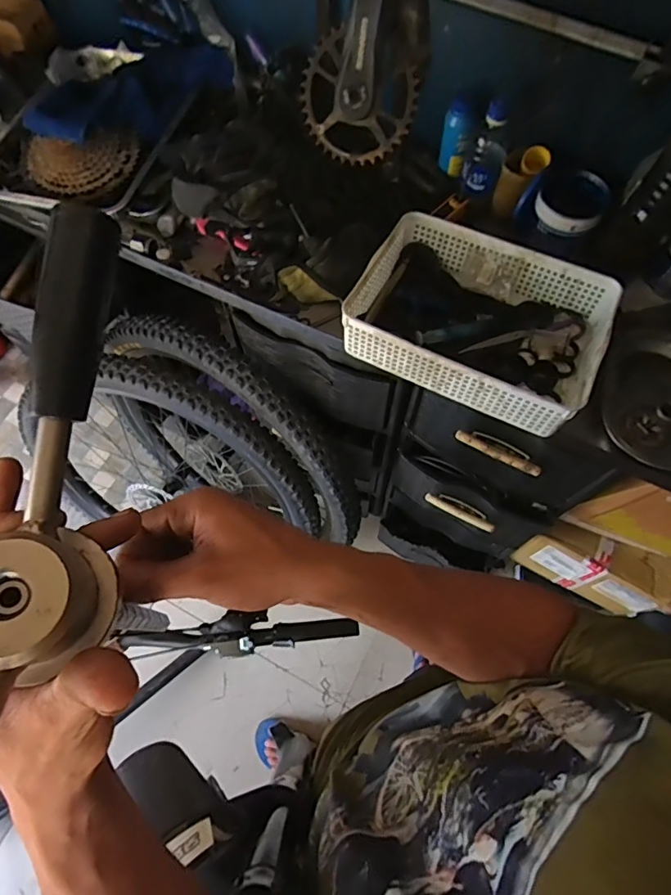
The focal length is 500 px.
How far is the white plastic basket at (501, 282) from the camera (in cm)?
71.5
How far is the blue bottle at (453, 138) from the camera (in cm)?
79.4
